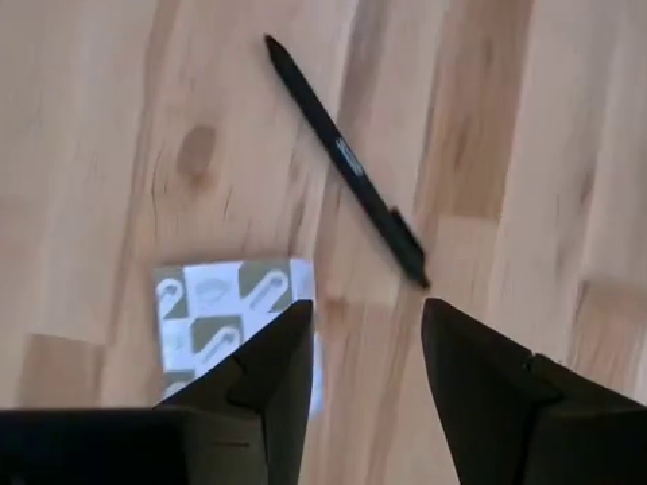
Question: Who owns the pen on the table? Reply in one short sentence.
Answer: The photo can't show who owns the pen.

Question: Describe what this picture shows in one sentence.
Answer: A black pen and a white square item with a patterned print lie on a wooden surface, with dark gripper fingers at the bottom of the view.

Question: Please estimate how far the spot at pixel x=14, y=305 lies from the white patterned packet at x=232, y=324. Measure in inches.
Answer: 4.3 inches

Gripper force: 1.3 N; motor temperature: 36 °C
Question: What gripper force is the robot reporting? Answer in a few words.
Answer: 1.3 N

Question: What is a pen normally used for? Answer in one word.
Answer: Writing

